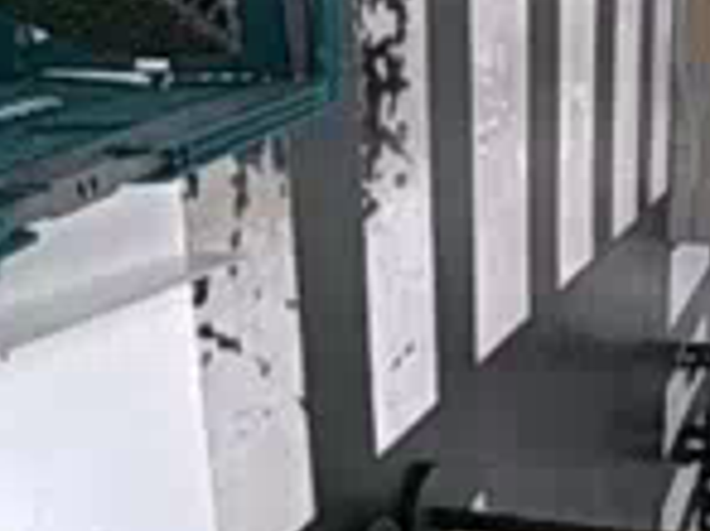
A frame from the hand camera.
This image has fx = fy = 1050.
Input: I want to know how far the point at x=190, y=330 is from the camera. Report lengths in inches. No need to be exact. Leave out the unit.
Output: 25
Input: I want to know how far the point at x=533, y=321 is from the camera. Report lengths in inches. No need to be exact. Leave out the unit.
Output: 152
Input: I want to know how far the point at x=79, y=267 is from the camera. Report lengths in inches. No need to be exact. Leave out the unit.
Output: 23
Input: I want to know how far the point at x=41, y=427 is from the camera. Report lengths in inches. No need to be exact. Leave out the unit.
Output: 22
Input: I want to know how far the point at x=224, y=147 is from the camera. Report lengths in inches. No need to be exact. Leave out the unit.
Output: 15
Input: I want to know how far the point at x=234, y=432 is from the camera. Report lengths in inches. No need to be exact. Leave out the unit.
Output: 83
Input: From where this photo was taken, how far away is the point at x=7, y=209? Report lengths in inches. No need to be exact. Leave out the unit.
Output: 12
Input: If you measured straight from the point at x=7, y=209 to the point at x=190, y=330 with a ruler, what would you get? Report lengths in inches. No need to be exact. Leave out the unit.
Output: 13
